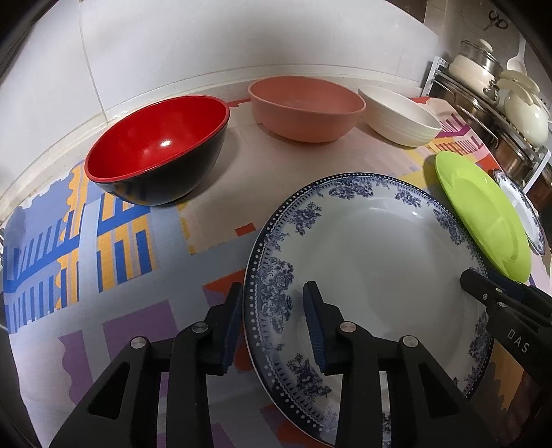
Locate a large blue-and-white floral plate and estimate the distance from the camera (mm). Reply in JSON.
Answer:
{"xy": [380, 262], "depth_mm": 138}

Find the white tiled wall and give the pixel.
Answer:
[207, 41]

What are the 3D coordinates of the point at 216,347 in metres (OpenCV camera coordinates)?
(-0.021, 0.043, 0.069)

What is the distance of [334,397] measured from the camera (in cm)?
8.5

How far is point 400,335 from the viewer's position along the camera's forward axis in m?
0.110

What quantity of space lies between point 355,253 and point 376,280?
0.078 feet

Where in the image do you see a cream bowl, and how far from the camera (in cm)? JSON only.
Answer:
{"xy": [400, 117], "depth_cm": 18.0}

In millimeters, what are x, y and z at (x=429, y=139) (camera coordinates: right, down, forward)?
(199, -121, 196)

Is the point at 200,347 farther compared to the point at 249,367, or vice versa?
the point at 249,367

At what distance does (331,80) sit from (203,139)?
0.312 meters

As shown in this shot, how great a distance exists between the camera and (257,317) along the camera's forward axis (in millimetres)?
105

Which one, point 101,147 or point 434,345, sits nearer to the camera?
point 434,345

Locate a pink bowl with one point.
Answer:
(307, 110)

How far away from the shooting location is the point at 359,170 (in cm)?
19.6

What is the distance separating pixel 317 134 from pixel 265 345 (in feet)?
0.594

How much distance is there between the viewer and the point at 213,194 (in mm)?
171

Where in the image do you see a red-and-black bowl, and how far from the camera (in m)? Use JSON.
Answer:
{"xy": [155, 148], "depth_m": 0.169}

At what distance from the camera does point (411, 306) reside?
120 mm

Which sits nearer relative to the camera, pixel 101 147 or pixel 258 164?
pixel 101 147

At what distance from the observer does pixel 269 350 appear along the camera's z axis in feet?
0.316

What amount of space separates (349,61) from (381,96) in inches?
4.56

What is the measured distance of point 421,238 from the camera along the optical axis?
0.490ft

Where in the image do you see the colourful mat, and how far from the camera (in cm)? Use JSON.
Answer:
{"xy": [104, 241], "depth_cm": 14.1}
